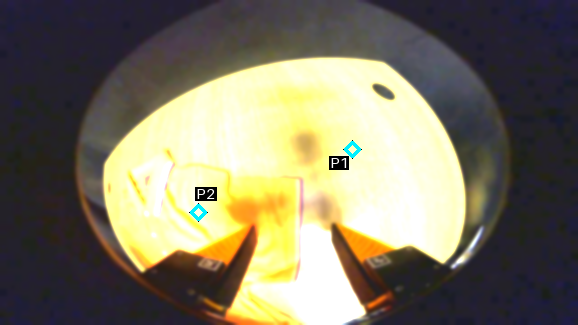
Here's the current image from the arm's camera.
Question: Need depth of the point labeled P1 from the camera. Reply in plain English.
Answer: The camera sees the point labeled P1 at a depth of 0.166 meters.

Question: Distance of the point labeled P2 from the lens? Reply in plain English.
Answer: In camera coordinates, the point labeled P2 has a depth of 0.152 meters.

